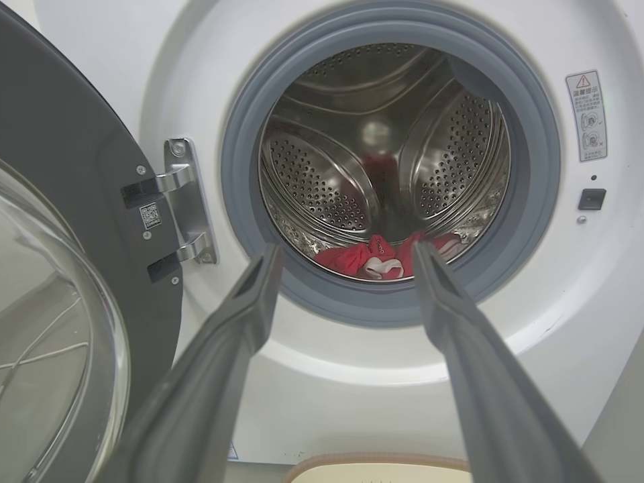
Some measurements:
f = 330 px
Question: Can you measure pixel (178,294) to pixel (219,123)? In metres, please. Just the number.
Answer: 0.174

Question: What's the camera depth reading for pixel (219,123)? In metres, please. Just the number.
Answer: 0.324

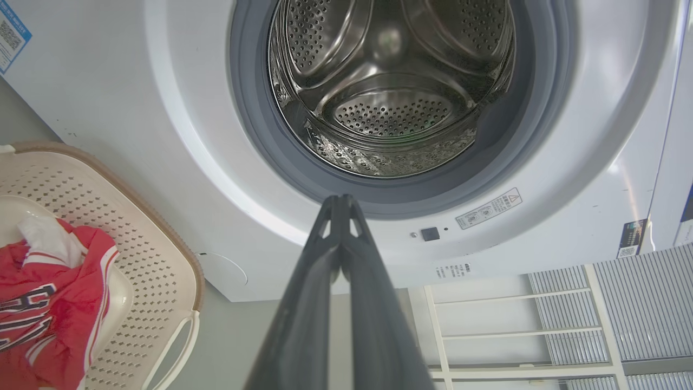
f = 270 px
Question: Can you measure pixel (233,203) to pixel (215,92)? In metres, please. Just the number.
Answer: 0.156

Question: What's the camera depth reading for pixel (215,92)? In metres, please. Just the number.
Answer: 0.311

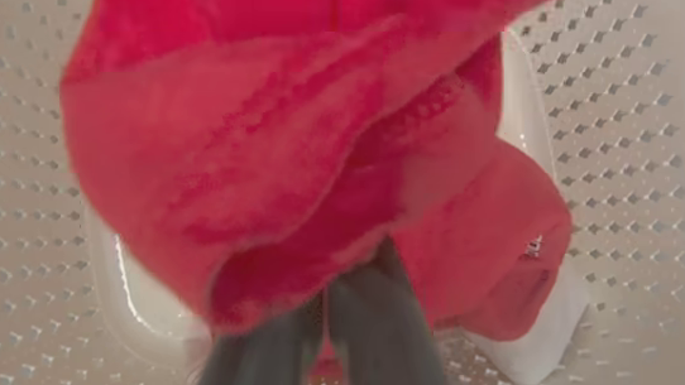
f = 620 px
Question: Can you measure pixel (497,367) to pixel (648,266)? In metres, please. Just the number.
Answer: 0.076

Question: What's the camera depth reading for pixel (48,296)? In metres, please. Just the number.
Answer: 0.287

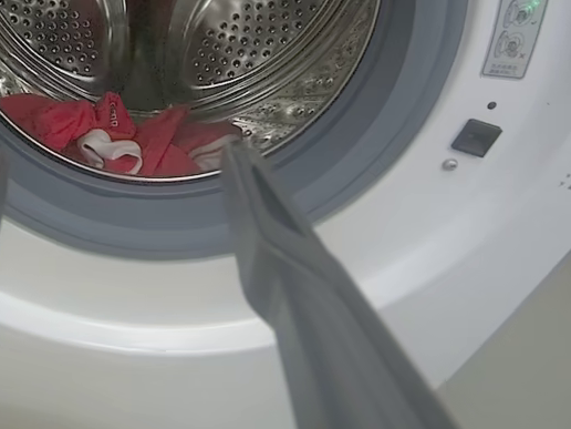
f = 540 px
Question: Can you measure pixel (91,67) to pixel (144,206)? In metres, please. Just the number.
Answer: 0.360

Question: What's the camera depth reading for pixel (43,336)? In metres, please. Just the number.
Answer: 0.412

